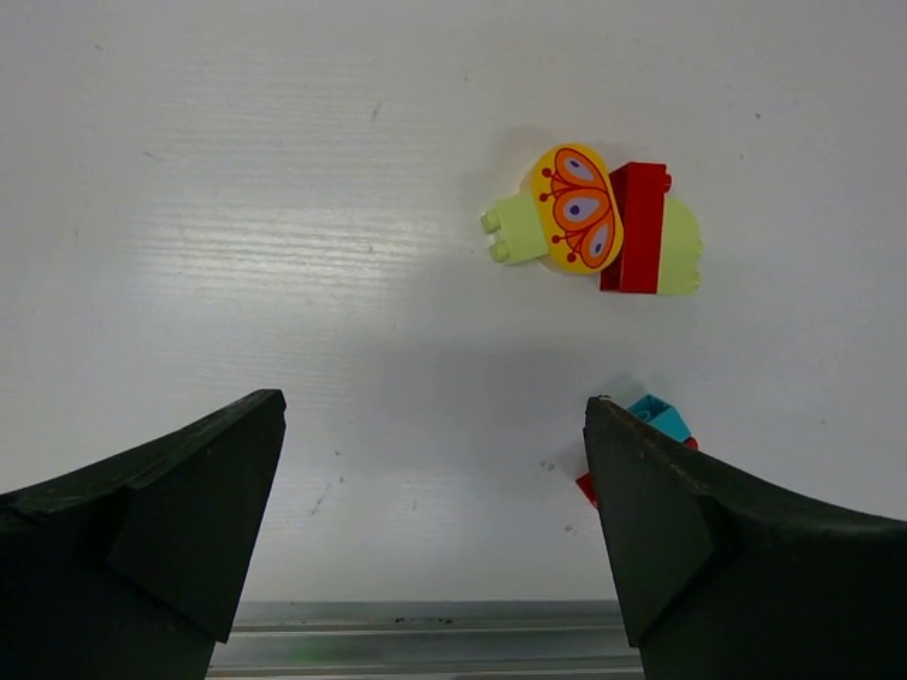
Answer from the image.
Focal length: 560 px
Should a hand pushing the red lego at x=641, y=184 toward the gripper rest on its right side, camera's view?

yes

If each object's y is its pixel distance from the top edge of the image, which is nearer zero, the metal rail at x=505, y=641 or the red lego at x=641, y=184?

the red lego

